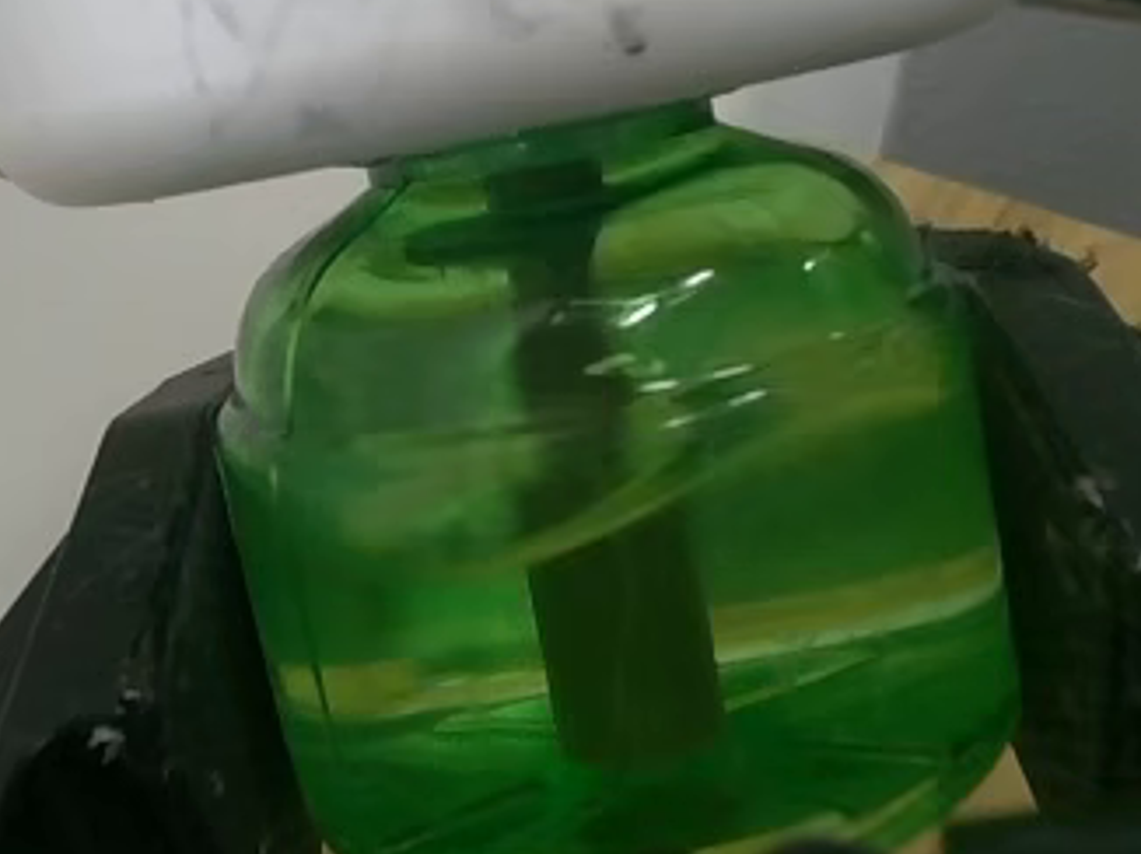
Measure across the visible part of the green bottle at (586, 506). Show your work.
Actual size ≈ 4.1 cm
Edge pixels: (242, 563), (984, 441)
Size in pixels = √((984 − 242)² + (563 − 441)²) = 752 px
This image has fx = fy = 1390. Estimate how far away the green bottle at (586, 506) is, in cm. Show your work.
Distance from the camera = focal length × actual size / size in pixels = 1390 × 4.1 / 752 = 7.6 cm
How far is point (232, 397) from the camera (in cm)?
8.3
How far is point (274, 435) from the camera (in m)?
0.074
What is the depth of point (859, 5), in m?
0.060
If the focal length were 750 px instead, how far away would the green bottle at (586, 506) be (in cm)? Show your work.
Distance from the camera = focal length × actual size / size in pixels = 750 × 4.1 / 752 = 4.1 cm
